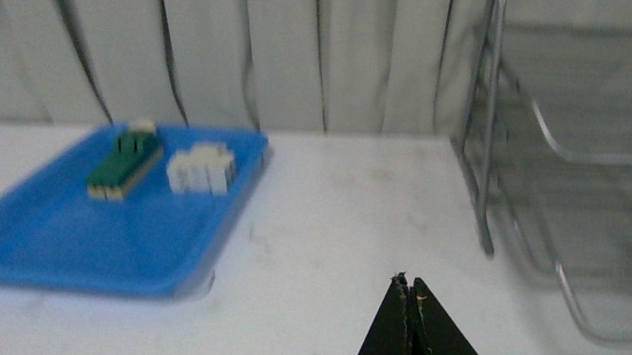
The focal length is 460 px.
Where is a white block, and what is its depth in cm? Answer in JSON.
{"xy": [200, 169], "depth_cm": 55.6}
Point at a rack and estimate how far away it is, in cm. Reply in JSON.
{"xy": [488, 155], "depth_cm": 51.5}
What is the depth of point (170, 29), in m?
0.623
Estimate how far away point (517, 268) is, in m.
0.481
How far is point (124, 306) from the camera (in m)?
0.422
